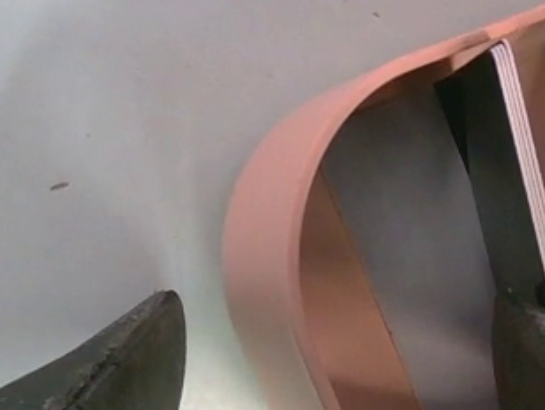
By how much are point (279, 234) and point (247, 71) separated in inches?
2.06

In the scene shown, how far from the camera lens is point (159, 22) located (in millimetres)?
151

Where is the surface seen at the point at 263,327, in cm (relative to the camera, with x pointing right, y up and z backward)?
(-0.1, -2.1, -13.2)

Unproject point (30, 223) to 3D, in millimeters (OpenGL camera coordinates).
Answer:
(-44, -3, -143)

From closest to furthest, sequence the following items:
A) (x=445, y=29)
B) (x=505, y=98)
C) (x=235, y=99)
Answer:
(x=505, y=98) → (x=235, y=99) → (x=445, y=29)

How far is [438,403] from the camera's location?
0.185 metres

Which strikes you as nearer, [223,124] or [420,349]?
[223,124]

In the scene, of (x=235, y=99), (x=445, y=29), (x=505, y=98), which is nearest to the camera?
(x=505, y=98)

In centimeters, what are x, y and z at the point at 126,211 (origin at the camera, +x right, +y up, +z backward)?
(-2.8, -0.1, -15.0)

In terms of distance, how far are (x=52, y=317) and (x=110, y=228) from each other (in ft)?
0.064

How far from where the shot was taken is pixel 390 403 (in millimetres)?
176

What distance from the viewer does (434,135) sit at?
18.0cm

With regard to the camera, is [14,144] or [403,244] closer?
[14,144]

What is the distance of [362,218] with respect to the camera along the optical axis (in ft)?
0.567

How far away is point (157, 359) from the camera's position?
0.130 metres

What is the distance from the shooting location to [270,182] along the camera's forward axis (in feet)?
0.434

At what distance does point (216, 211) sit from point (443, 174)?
0.193 ft

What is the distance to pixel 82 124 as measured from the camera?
5.74 inches

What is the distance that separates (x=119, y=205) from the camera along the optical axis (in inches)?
5.88

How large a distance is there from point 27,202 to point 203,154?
35 millimetres

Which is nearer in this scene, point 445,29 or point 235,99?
point 235,99
